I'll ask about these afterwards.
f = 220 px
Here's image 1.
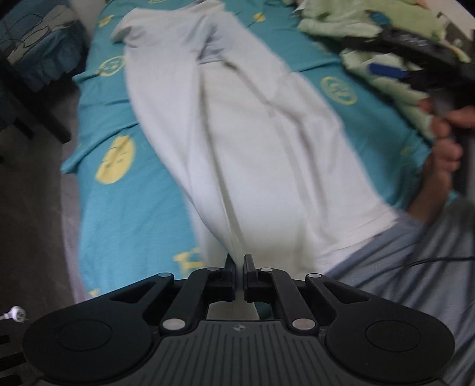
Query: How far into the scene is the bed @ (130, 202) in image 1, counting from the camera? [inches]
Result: 10.5 in.
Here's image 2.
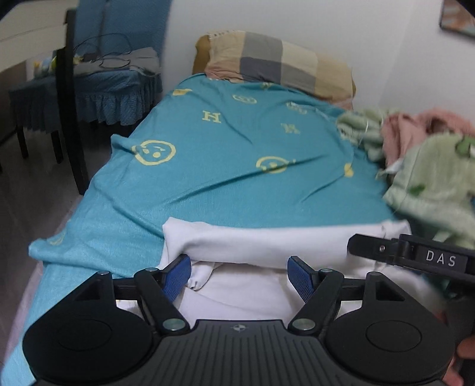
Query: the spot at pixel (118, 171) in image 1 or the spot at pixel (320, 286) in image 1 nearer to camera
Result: The spot at pixel (320, 286) in image 1.
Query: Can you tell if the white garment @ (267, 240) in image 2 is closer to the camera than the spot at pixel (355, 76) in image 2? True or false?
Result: True.
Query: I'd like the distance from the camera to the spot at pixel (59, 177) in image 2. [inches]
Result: 29.4 in.
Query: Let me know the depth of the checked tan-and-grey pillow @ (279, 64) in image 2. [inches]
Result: 30.0 in.
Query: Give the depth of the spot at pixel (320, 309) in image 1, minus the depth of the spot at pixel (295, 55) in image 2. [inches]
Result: -27.7 in.
